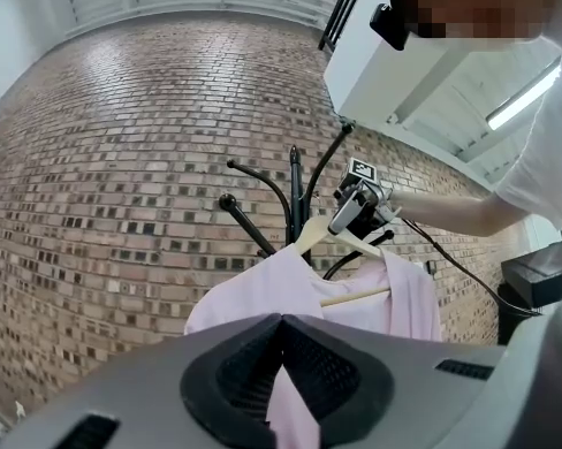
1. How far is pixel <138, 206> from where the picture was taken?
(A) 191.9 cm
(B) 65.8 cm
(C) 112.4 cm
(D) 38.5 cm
B
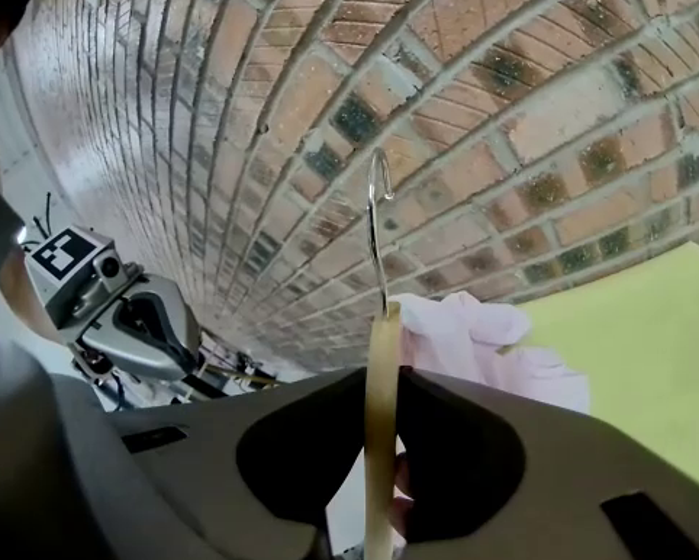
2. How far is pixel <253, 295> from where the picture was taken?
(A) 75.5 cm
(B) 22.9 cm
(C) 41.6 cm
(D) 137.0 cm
A
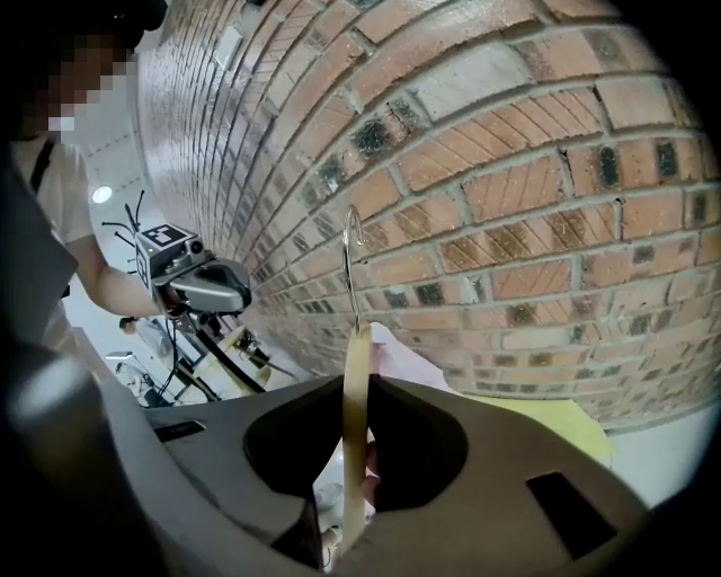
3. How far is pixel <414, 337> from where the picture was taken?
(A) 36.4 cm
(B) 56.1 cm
A
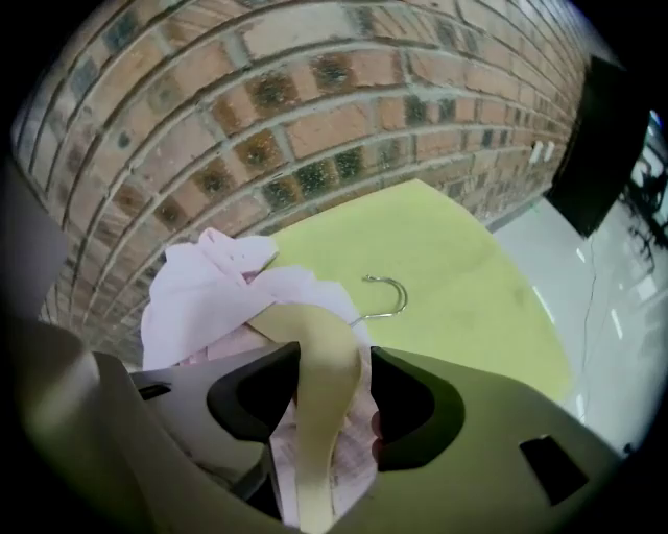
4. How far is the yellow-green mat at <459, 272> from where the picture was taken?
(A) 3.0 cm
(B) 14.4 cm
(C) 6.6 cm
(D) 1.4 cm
B
